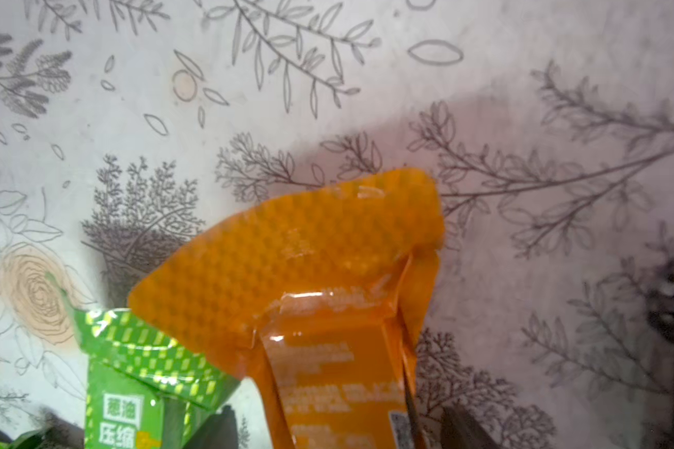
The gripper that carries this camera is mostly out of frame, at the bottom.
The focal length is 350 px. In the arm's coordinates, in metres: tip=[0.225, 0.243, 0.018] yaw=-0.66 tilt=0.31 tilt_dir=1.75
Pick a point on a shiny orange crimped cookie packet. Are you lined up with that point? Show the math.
Shiny orange crimped cookie packet: at (295, 293)
Where the gripper would land: (337, 437)
Gap right in the image ~ -0.010 m
Gap up in the image ~ 0.039 m
Image right, in the arm's axes = (cos(yaw), sin(yaw)) = (cos(-0.66), sin(-0.66)) = (0.790, -0.613)
Image up, in the arm's axes = (-sin(yaw), cos(yaw)) = (0.613, 0.790)
Move = gap right * image right + gap up * image up = -0.010 * (0.790, -0.613) + 0.039 * (0.613, 0.790) = (0.016, 0.037) m
Goal = tip + move = (0.225, 0.243) + (0.016, 0.037) = (0.241, 0.280) m
Length of the move = sqrt(0.016**2 + 0.037**2) = 0.040 m
Lined up (within 0.02 m)? 0.040 >= 0.02, so no
